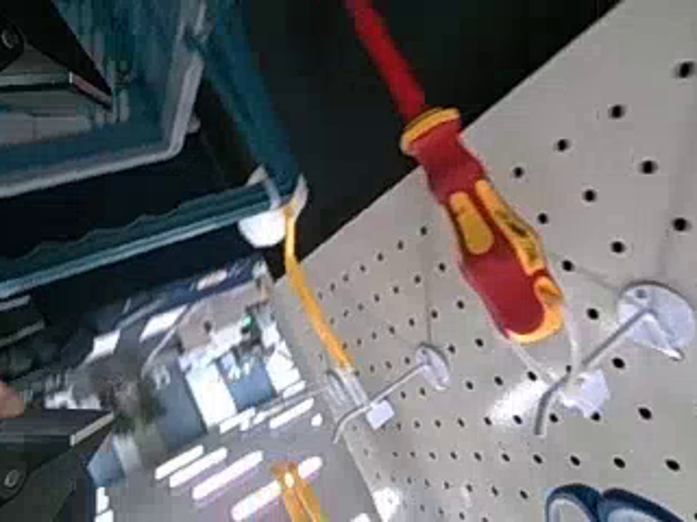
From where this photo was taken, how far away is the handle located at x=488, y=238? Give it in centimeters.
18.0 cm, roughly.
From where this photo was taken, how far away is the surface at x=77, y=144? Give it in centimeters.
35.0 cm, roughly.
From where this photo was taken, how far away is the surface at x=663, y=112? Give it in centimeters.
20.4 cm, roughly.
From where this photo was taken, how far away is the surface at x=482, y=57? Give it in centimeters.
28.0 cm, roughly.
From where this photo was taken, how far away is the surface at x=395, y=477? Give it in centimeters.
47.4 cm, roughly.
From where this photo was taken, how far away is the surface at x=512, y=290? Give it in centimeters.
17.8 cm, roughly.
